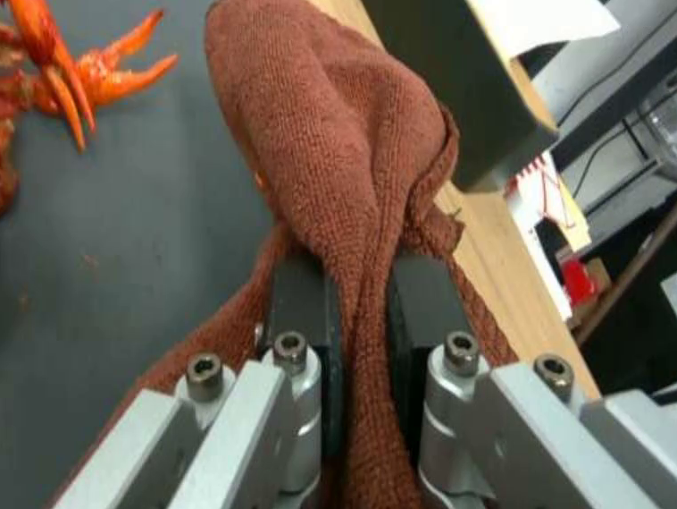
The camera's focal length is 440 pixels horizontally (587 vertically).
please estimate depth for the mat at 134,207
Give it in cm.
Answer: 17.8 cm
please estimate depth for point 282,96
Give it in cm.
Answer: 12.6 cm
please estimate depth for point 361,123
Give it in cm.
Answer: 13.6 cm
